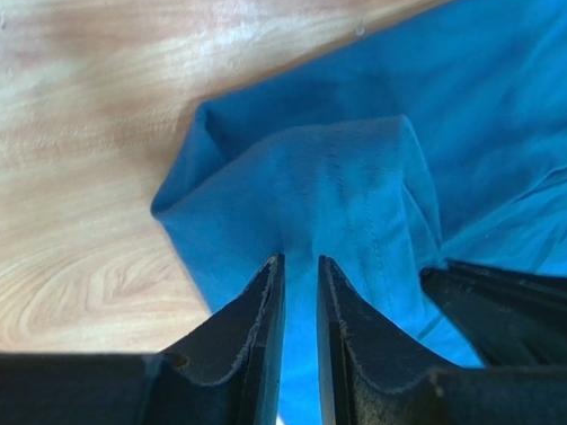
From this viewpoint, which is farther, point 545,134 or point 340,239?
point 545,134

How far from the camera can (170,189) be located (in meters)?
0.164

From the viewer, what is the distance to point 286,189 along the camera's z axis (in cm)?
15.1

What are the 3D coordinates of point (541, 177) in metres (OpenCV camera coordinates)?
(0.117, -0.016, 0.214)

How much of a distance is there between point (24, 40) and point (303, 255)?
0.102 m

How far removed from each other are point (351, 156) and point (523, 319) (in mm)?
76

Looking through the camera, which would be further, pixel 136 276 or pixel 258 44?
pixel 136 276

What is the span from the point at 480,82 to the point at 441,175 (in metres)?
0.040

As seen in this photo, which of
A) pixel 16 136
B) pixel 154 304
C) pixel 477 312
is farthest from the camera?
pixel 154 304

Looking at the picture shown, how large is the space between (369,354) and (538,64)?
0.557 ft

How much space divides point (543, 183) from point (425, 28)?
0.101 m

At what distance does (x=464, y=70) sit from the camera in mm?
183

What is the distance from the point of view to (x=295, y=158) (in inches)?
5.92

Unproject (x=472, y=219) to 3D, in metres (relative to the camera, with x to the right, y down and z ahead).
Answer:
(0.084, 0.003, 0.212)

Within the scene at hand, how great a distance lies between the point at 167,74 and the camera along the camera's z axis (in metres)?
0.152

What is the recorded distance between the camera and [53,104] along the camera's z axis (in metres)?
0.145

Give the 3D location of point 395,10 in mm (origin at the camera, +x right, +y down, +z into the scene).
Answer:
(39, -71, 168)

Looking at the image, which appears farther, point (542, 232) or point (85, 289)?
point (542, 232)

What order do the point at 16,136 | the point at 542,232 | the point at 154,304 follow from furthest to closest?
the point at 542,232, the point at 154,304, the point at 16,136

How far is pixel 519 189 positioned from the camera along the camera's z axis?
8.34 inches

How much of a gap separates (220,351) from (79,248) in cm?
11.0

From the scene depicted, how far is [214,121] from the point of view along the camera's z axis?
16.0 cm

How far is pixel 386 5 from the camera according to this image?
0.166 meters
